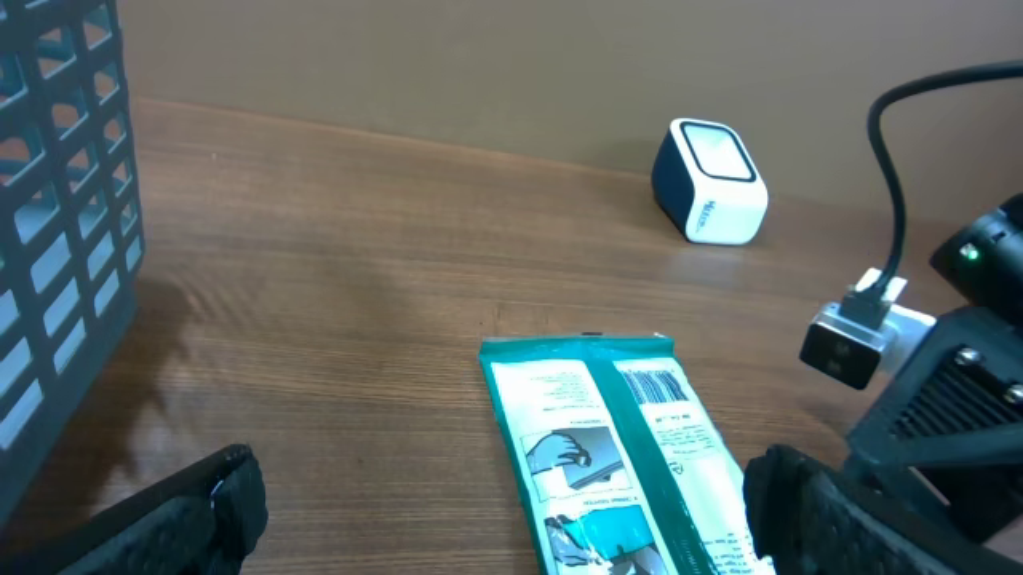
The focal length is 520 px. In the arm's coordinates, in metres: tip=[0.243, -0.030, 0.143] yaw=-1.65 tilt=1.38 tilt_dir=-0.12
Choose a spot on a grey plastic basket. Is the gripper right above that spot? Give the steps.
Grey plastic basket: at (72, 245)
Going straight down, the gripper lands: below the image
Offset right in the image ≈ -0.185 m
Offset up in the image ≈ 0.139 m
Image right, in the arm's axes = (cos(yaw), sin(yaw)) = (cos(-1.65), sin(-1.65)) = (-0.079, -0.997)
Image up, in the arm's axes = (-sin(yaw), cos(yaw)) = (0.997, -0.079)
Move = offset right × image right + offset up × image up = -0.185 × (-0.079, -0.997) + 0.139 × (0.997, -0.079) = (0.153, 0.173) m
Goal = tip + move = (0.243, -0.030) + (0.153, 0.173) = (0.396, 0.143) m
Distance to move = √(0.153² + 0.173²) = 0.231 m
Lined up (within 0.02 m)? 0.231 ≥ 0.02, so no
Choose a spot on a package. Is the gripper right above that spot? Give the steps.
Package: at (627, 470)
Going straight down, the gripper lands: below the image
Offset right in the image ≈ 0.097 m
Offset up in the image ≈ 0.110 m
Image right, in the arm's axes = (cos(yaw), sin(yaw)) = (cos(-1.65), sin(-1.65)) = (-0.079, -0.997)
Image up, in the arm's axes = (-sin(yaw), cos(yaw)) = (0.997, -0.079)
Move = offset right × image right + offset up × image up = 0.097 × (-0.079, -0.997) + 0.110 × (0.997, -0.079) = (0.102, -0.105) m
Goal = tip + move = (0.243, -0.030) + (0.102, -0.105) = (0.345, -0.135) m
Distance to move = √(0.102² + (-0.105)²) = 0.146 m
Lined up (within 0.02 m)? 0.146 ≥ 0.02, so no
